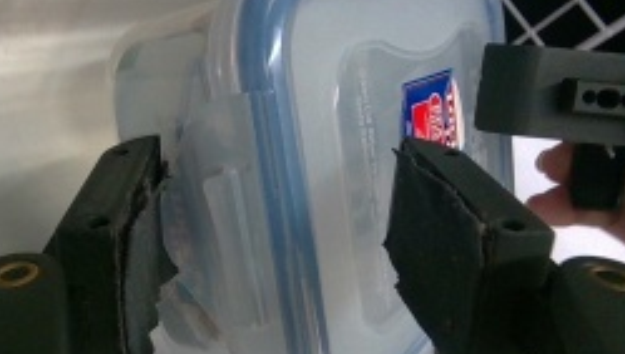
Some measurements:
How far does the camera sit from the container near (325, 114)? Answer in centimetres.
Approx. 9.1 centimetres
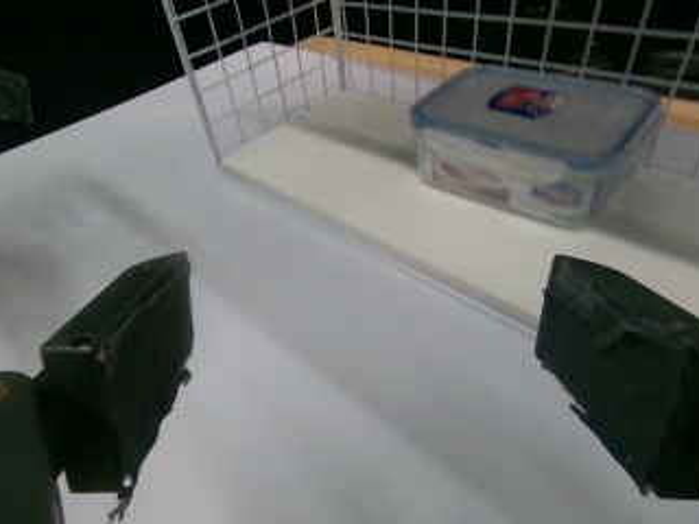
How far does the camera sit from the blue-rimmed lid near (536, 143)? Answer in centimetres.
Approx. 25.7 centimetres
